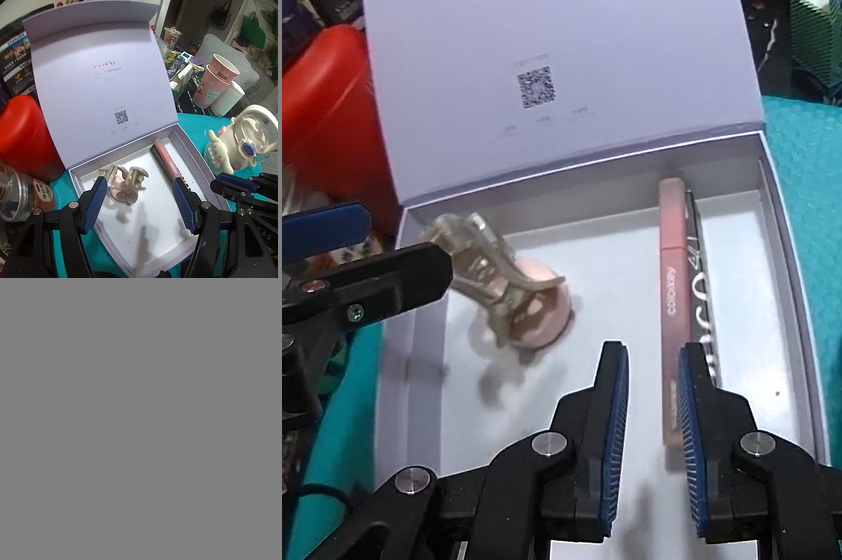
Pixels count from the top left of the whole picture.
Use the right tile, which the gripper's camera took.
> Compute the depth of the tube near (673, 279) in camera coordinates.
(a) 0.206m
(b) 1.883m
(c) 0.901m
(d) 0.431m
(a) 0.206m
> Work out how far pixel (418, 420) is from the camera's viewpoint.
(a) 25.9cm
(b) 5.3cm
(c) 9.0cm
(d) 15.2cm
(a) 25.9cm
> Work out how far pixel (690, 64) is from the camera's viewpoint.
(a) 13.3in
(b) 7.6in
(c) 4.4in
(b) 7.6in
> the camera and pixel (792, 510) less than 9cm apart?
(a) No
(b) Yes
(b) Yes
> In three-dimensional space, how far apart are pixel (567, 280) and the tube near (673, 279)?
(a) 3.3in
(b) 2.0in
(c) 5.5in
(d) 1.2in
(a) 3.3in
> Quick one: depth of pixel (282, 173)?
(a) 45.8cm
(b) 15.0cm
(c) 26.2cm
(c) 26.2cm
